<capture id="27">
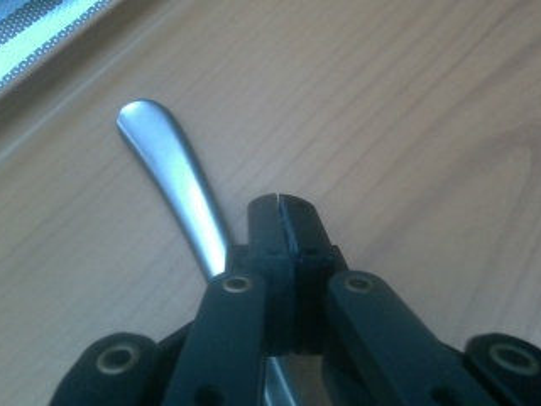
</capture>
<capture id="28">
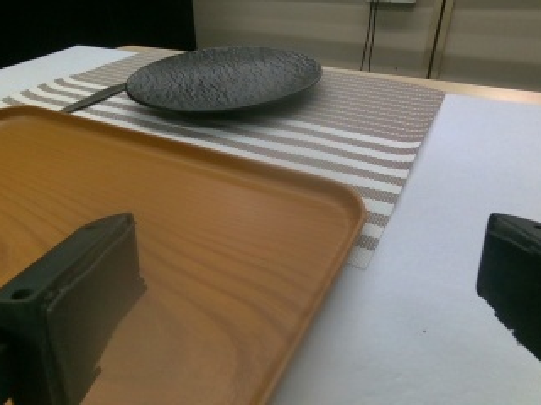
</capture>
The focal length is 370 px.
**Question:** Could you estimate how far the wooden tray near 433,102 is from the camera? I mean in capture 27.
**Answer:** 137 mm

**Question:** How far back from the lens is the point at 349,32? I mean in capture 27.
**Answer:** 144 mm

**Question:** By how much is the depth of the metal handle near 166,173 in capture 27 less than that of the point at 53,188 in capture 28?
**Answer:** 147 mm

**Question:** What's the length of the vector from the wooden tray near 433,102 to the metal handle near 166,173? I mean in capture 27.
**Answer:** 98 mm

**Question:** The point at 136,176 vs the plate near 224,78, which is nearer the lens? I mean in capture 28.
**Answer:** The point at 136,176

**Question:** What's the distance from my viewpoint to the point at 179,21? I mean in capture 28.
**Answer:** 1236 mm

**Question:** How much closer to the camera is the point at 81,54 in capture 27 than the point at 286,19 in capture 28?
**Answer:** 1200 mm

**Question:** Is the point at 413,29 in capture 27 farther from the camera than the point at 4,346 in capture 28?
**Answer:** Yep

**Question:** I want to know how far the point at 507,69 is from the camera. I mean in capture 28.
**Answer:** 1151 mm

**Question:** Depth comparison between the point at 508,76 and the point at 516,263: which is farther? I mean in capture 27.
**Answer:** The point at 508,76

